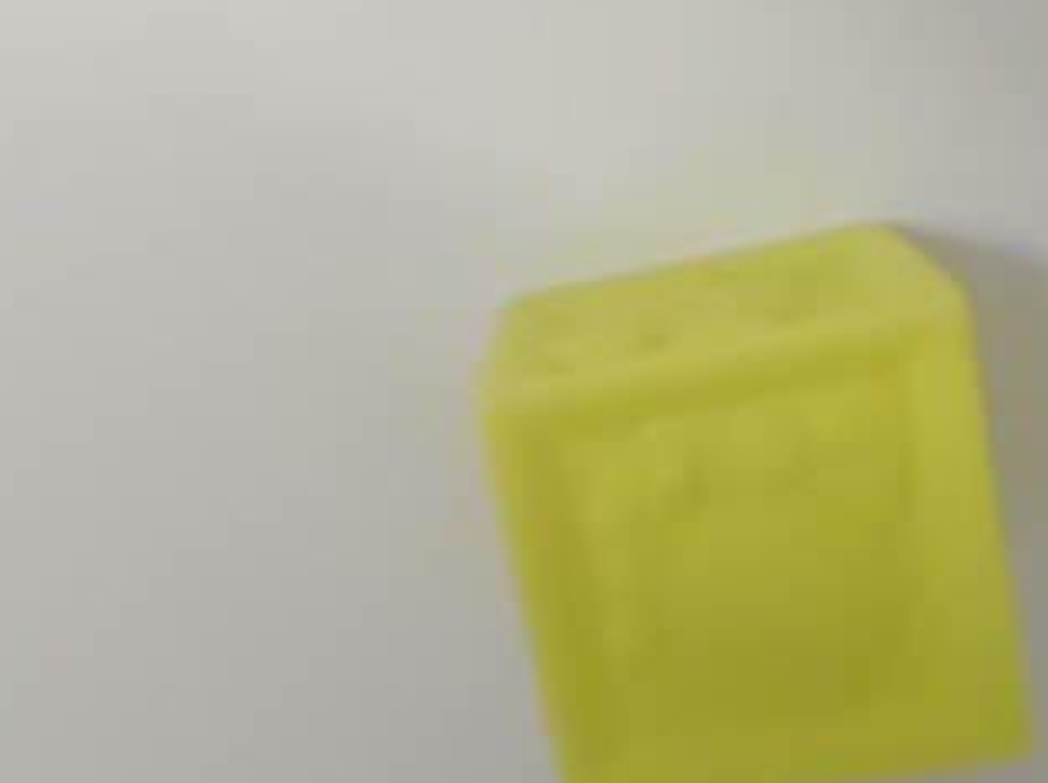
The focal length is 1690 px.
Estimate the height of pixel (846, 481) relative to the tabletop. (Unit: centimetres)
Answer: around 4.9 centimeters
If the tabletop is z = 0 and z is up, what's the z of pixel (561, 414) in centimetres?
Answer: around 4.9 centimeters
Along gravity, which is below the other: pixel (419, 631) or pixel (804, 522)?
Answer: pixel (419, 631)
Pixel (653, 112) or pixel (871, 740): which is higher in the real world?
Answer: pixel (871, 740)
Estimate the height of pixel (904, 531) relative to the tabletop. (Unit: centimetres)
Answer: around 5.0 centimeters
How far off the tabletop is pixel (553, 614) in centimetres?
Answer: around 5.0 centimeters
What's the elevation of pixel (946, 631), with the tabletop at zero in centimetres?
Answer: around 5.1 centimeters
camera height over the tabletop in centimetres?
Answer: around 23.1 centimeters
